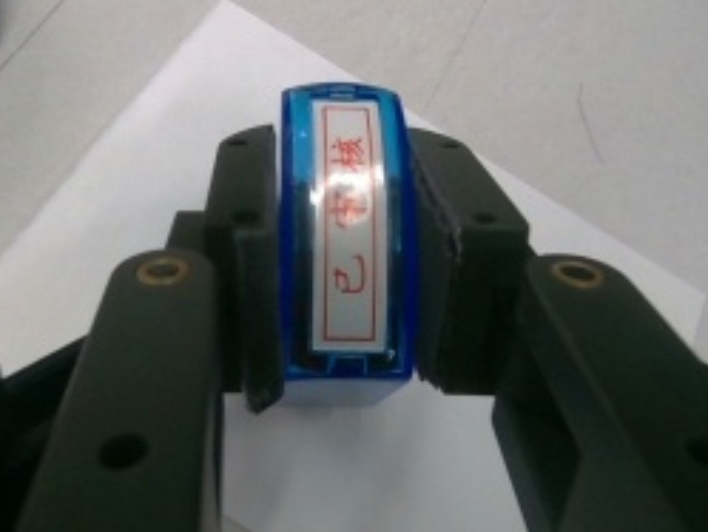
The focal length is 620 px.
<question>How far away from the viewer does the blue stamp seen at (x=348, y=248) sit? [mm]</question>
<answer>98 millimeters</answer>
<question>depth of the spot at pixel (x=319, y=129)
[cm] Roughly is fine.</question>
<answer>10 centimeters</answer>
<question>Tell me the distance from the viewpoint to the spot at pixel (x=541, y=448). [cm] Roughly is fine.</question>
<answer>8 centimeters</answer>
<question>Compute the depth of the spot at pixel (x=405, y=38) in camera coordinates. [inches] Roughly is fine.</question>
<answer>7 inches</answer>
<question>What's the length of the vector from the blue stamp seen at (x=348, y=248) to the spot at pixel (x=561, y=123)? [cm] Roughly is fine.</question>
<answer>10 centimeters</answer>
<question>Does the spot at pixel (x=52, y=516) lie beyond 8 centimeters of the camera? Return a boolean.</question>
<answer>false</answer>
